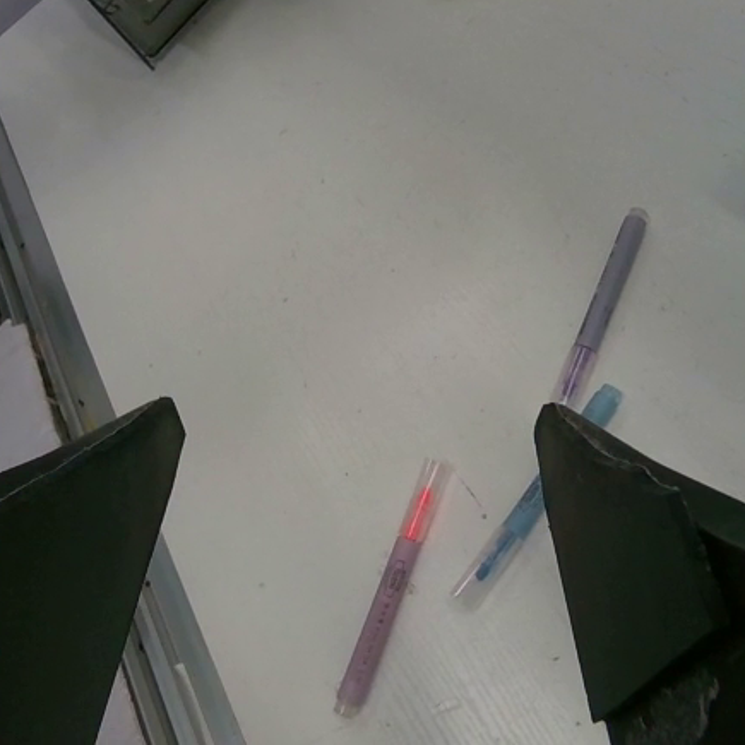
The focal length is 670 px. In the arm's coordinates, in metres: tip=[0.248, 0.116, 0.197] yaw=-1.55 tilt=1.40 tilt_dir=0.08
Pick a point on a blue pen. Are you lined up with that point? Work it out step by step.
Blue pen: at (506, 543)
Spot straight below the gripper: (518, 564)
Error right in the picture ≈ -0.004 m
Error up in the picture ≈ 0.009 m
Picture right, in the arm's axes = (cos(yaw), sin(yaw)) = (cos(-1.55), sin(-1.55)) = (0.021, -1.000)
Picture up, in the arm's axes = (-sin(yaw), cos(yaw)) = (1.000, 0.021)
Move = error right · picture right + error up · picture up = -0.004 · (0.021, -1.000) + 0.009 · (1.000, 0.021) = (0.009, 0.004) m
Target = tip + move = (0.248, 0.116) + (0.009, 0.004) = (0.257, 0.120) m
Distance to move = √(0.009² + 0.004²) = 0.010 m
Lined up (within 0.02 m)? 0.010 < 0.02, so yes
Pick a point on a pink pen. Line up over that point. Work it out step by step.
Pink pen: at (353, 692)
Spot straight below the gripper: (518, 564)
Error right in the picture ≈ -0.078 m
Error up in the picture ≈ -0.050 m
Picture right, in the arm's axes = (cos(yaw), sin(yaw)) = (cos(-1.55), sin(-1.55)) = (0.021, -1.000)
Picture up, in the arm's axes = (-sin(yaw), cos(yaw)) = (1.000, 0.021)
Move = error right · picture right + error up · picture up = -0.078 · (0.021, -1.000) + (-0.050) · (1.000, 0.021) = (-0.052, 0.077) m
Target = tip + move = (0.248, 0.116) + (-0.052, 0.077) = (0.196, 0.193) m
Distance to move = √((-0.052)² + 0.077²) = 0.093 m
Lined up before the move (within 0.02 m)? 0.093 ≥ 0.02, so no
